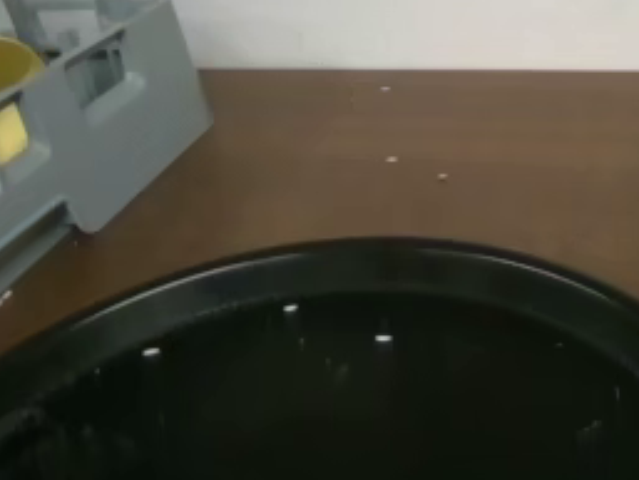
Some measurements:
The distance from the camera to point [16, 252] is 47.7 centimetres.
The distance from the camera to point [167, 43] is 57.5 centimetres.
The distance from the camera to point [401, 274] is 40.5 centimetres.
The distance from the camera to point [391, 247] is 40.7 centimetres.
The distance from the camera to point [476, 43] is 62.0 centimetres.
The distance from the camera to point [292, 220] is 49.2 centimetres.
